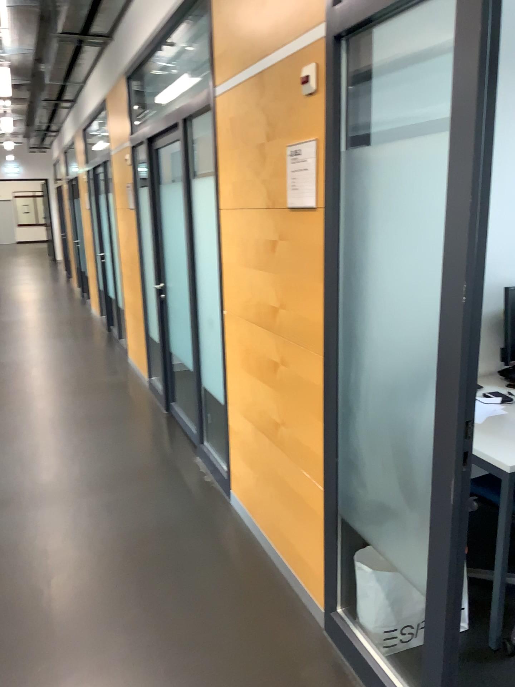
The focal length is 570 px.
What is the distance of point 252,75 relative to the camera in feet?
7.19

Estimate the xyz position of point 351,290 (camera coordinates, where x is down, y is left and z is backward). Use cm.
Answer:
(-15, -31, -185)

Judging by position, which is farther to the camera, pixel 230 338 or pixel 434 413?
pixel 230 338

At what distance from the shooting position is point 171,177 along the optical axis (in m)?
3.24

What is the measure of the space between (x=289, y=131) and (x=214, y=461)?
212cm

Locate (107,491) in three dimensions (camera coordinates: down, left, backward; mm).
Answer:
(888, 854, -3264)

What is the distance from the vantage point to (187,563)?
259 cm

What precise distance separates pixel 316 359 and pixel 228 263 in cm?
67

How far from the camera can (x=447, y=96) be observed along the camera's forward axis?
2.17 m

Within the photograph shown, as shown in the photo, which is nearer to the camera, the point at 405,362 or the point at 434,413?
the point at 434,413

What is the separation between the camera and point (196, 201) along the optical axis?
283 centimetres

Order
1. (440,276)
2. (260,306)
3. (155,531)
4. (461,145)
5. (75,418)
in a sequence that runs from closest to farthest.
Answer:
(461,145) < (440,276) < (260,306) < (155,531) < (75,418)

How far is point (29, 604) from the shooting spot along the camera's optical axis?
236 centimetres

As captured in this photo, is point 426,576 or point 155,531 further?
point 155,531

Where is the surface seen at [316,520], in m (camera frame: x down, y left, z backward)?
(0.72, -0.23, -2.22)

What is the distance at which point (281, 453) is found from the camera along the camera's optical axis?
2307 millimetres

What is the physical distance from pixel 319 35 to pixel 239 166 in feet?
2.18

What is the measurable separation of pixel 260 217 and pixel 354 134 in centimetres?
59

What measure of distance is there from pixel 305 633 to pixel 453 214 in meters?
1.67

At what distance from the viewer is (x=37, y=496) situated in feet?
10.6

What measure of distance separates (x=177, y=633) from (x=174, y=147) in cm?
239

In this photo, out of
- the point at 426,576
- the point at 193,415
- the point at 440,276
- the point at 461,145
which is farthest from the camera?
the point at 193,415

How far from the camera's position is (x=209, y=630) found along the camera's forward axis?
2184mm
